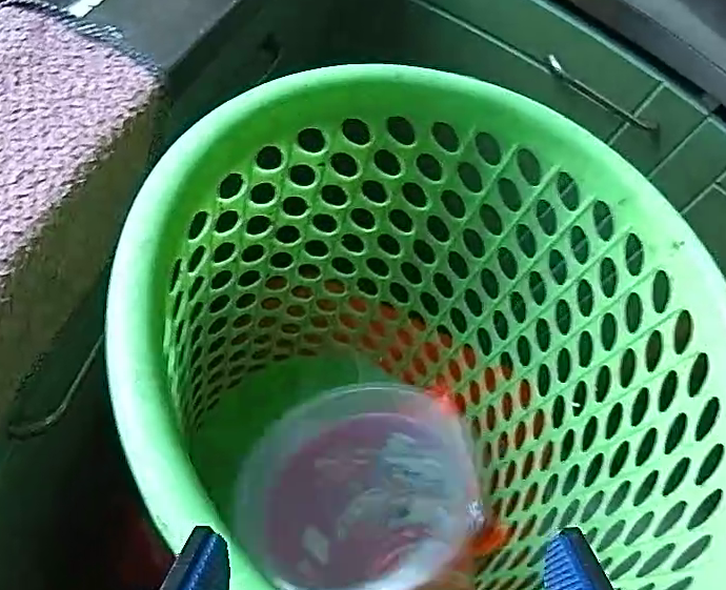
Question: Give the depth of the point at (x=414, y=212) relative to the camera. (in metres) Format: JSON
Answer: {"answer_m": 0.344}

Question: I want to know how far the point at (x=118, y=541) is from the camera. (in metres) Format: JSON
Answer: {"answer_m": 0.420}

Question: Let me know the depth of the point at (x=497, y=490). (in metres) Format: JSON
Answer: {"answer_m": 0.395}

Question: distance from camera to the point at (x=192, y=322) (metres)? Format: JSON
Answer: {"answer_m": 0.280}

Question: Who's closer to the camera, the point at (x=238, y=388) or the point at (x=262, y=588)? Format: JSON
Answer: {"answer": "point at (x=262, y=588)"}

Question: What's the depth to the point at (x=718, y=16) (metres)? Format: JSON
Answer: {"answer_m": 0.632}

